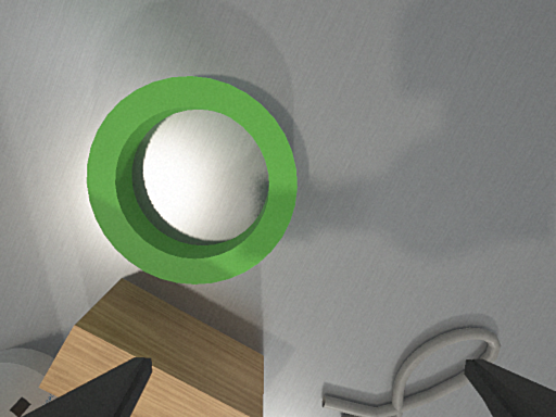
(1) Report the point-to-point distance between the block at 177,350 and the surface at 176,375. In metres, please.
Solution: 0.018 m
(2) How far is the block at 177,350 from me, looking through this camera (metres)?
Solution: 0.196 m
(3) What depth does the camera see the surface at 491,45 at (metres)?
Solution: 0.208 m
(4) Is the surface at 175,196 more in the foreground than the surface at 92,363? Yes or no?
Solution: no
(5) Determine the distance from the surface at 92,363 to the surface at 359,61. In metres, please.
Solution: 0.197 m
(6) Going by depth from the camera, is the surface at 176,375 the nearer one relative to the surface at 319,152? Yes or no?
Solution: yes
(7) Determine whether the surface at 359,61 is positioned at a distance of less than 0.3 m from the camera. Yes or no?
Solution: yes
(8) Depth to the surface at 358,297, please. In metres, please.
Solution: 0.233 m
